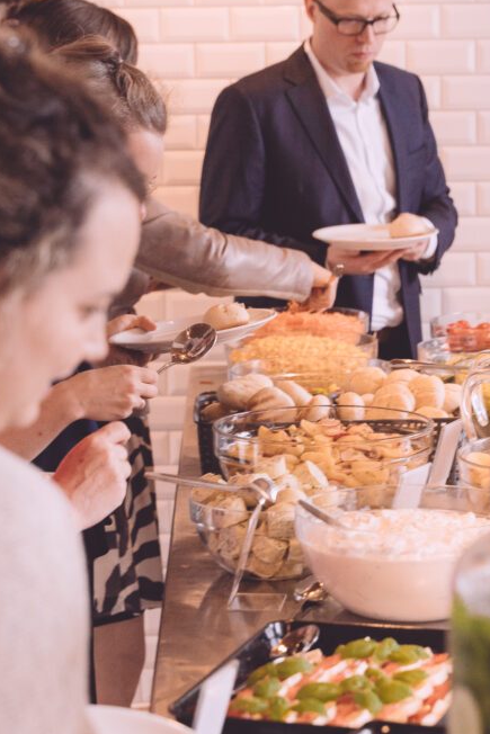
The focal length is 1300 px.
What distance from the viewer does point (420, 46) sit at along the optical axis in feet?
15.9

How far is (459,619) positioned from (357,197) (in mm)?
3722

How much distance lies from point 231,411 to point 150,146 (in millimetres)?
540

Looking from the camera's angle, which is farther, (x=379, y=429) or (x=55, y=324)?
(x=379, y=429)

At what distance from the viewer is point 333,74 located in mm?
4519

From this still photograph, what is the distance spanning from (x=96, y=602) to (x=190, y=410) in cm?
51

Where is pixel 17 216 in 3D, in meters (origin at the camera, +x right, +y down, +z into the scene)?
(-0.18, -0.12, 1.02)

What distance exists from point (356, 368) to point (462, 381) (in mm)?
240

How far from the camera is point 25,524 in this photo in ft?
3.06

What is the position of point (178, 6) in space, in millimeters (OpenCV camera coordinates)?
(-248, -1344, 4790)

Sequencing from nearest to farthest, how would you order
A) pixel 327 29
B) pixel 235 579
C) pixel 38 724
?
1. pixel 38 724
2. pixel 235 579
3. pixel 327 29

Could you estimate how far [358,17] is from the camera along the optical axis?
13.9 feet

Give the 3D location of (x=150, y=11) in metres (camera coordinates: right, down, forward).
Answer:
(-0.35, -1.32, 4.79)

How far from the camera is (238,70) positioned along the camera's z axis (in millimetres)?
4836

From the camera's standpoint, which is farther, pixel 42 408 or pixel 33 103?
pixel 42 408

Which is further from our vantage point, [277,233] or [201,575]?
[277,233]

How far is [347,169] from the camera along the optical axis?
449cm

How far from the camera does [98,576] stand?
313 centimetres

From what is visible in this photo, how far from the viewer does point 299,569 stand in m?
1.89

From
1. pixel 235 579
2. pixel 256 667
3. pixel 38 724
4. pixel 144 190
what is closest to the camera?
pixel 38 724

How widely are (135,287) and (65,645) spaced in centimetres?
212

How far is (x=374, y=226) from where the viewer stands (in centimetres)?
373

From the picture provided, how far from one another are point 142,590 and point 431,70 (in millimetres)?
2509
